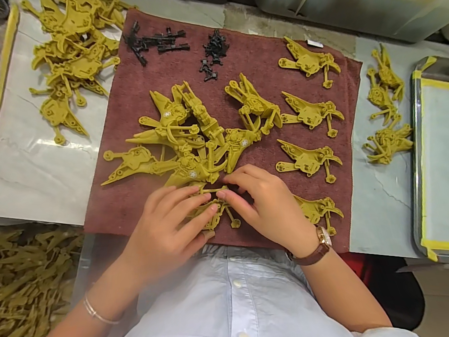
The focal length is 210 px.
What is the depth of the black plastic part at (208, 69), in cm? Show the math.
Opposite edges: (202, 59), (212, 79)
Physical span: about 3.5 cm
Span in the image = sqrt((212 - 202)^2 + (79 - 59)^2) = 22 px
Distance from the camera = focal length * physical span / span in the image = 210 * 3.5 / 22 = 33.4 cm
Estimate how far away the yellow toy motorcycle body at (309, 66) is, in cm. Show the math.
Opposite edges: (286, 46), (340, 71)
Physical span: about 10.1 cm
Span in the image = sqrt((340 - 286)^2 + (71 - 46)^2) = 60 px
Distance from the camera = focal length * physical span / span in the image = 210 * 10.1 / 60 = 35.4 cm
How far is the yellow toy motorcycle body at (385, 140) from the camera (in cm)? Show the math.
Opposite edges: (367, 158), (411, 128)
Physical span: about 8.9 cm
Span in the image = sqrt((411 - 367)^2 + (158 - 128)^2) = 53 px
Distance from the camera = focal length * physical span / span in the image = 210 * 8.9 / 53 = 35.3 cm
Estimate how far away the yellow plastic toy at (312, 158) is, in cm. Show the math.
Opposite edges: (281, 148), (342, 162)
Physical span: about 9.9 cm
Span in the image = sqrt((342 - 281)^2 + (162 - 148)^2) = 63 px
Distance from the camera = focal length * physical span / span in the image = 210 * 9.9 / 63 = 33.0 cm
